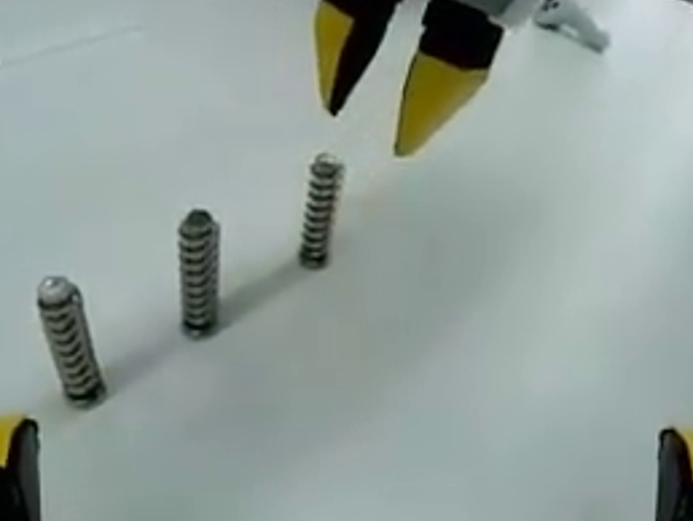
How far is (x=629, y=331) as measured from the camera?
0.897 feet

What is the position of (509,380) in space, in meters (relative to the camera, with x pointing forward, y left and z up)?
(0.242, -0.071, -0.054)

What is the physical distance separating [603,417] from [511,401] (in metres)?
0.04

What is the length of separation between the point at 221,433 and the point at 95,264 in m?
0.11

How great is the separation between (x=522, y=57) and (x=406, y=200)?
371mm

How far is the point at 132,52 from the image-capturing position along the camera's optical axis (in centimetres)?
46.3

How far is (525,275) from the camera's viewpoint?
0.984ft

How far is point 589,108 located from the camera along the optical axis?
511 mm

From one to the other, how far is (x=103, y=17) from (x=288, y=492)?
1.748 feet

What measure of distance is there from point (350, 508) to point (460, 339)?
0.329ft

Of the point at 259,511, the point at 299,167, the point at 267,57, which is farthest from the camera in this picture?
the point at 267,57

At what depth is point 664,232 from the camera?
1.161ft

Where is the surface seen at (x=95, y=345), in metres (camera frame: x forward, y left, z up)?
(0.222, 0.105, -0.038)

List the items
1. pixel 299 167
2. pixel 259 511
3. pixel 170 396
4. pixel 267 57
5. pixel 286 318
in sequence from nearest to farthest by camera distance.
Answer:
1. pixel 259 511
2. pixel 170 396
3. pixel 286 318
4. pixel 299 167
5. pixel 267 57

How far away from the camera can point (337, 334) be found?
9.86 inches

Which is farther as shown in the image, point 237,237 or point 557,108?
point 557,108

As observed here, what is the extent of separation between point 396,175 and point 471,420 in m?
0.18

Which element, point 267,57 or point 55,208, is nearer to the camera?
point 55,208

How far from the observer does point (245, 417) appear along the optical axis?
21.1cm

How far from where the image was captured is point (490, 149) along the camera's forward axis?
0.41 m

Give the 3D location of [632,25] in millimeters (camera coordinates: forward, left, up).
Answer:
(908, -544, 428)

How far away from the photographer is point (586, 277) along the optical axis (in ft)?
1.00

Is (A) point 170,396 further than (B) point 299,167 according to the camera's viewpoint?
No
